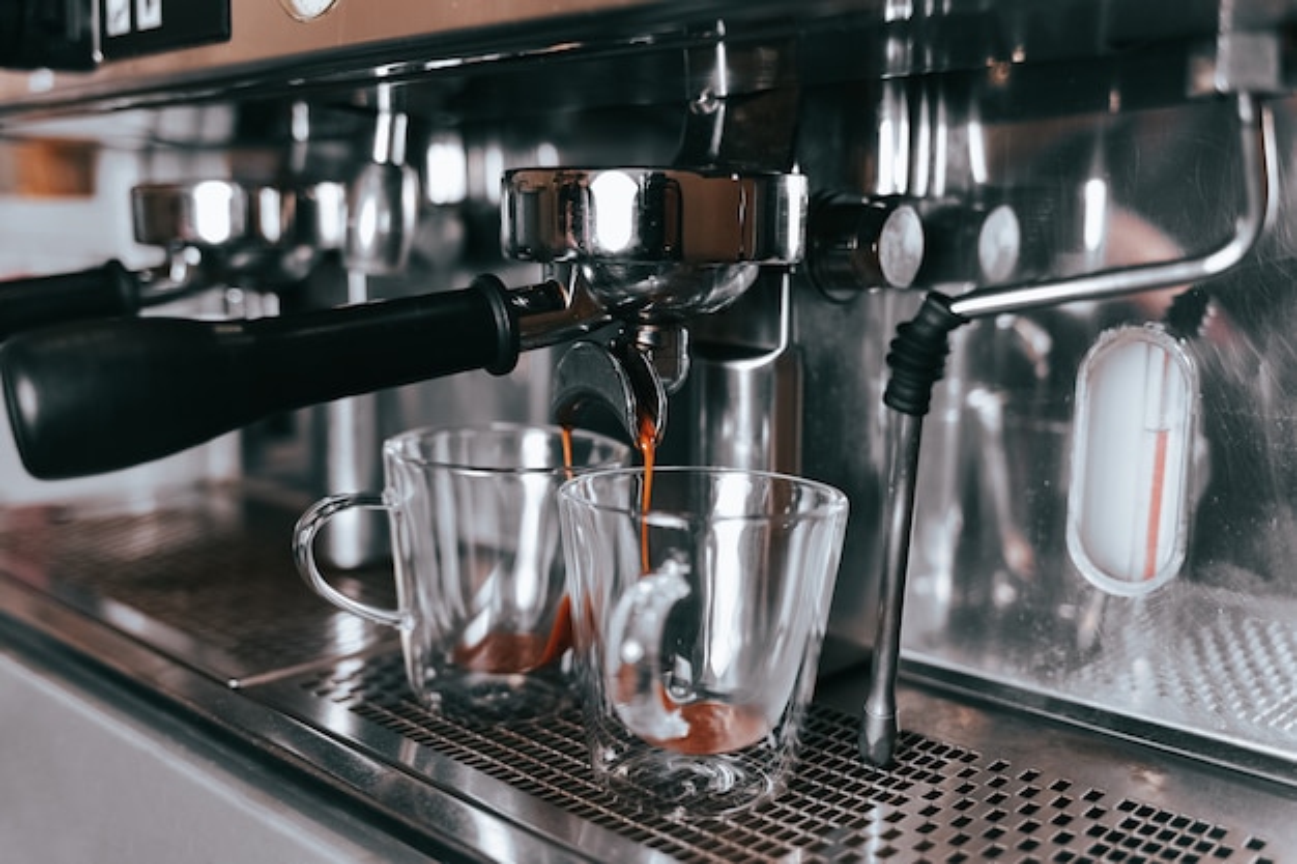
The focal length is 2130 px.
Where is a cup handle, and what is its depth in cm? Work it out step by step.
Pixel: (645, 655)
Endpoints: (641, 736), (647, 574)
Apparent size = √((647 − 641)² + (736 − 574)²) = 162 px
True size ≈ 3.6 cm
Distance = focal length × true size ÷ apparent size = 2130 × 3.6 ÷ 162 = 47.3 cm
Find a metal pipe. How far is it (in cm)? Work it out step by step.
Pixel: (891, 593)
Endpoints: (875, 763), (908, 415)
Apparent size = √((908 − 875)² + (763 − 415)²) = 350 px
True size ≈ 8.2 cm
Distance = focal length × true size ÷ apparent size = 2130 × 8.2 ÷ 350 = 49.9 cm
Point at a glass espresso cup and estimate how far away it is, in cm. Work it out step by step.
Pixel: (697, 626)
Endpoints: (684, 813), (705, 469)
Apparent size = √((705 − 684)² + (813 − 469)²) = 345 px
True size ≈ 7.6 cm
Distance = focal length × true size ÷ apparent size = 2130 × 7.6 ÷ 345 = 46.9 cm
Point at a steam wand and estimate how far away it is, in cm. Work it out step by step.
Pixel: (1014, 299)
Endpoints: (858, 746), (1244, 94)
Apparent size = √((1244 − 858)² + (746 − 94)²) = 758 px
True size ≈ 17.6 cm
Distance = focal length × true size ÷ apparent size = 2130 × 17.6 ÷ 758 = 49.5 cm
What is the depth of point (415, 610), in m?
0.539
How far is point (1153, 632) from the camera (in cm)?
52.3
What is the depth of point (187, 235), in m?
0.659
